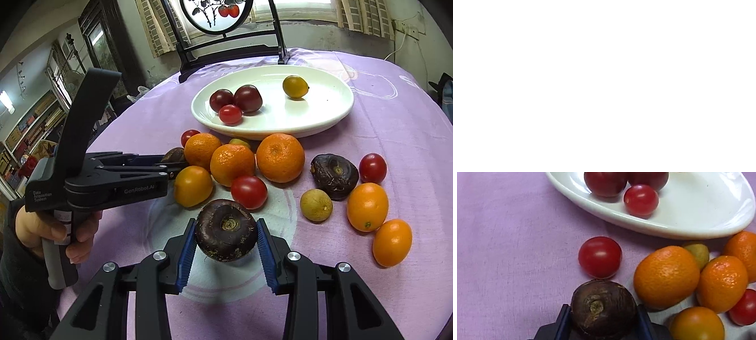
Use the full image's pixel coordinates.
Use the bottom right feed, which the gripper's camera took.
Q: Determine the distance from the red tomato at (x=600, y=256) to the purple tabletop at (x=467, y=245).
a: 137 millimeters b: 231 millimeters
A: a
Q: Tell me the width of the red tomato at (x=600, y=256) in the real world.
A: 30 millimeters
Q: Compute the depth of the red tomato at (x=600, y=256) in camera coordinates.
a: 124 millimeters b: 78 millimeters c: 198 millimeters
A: a
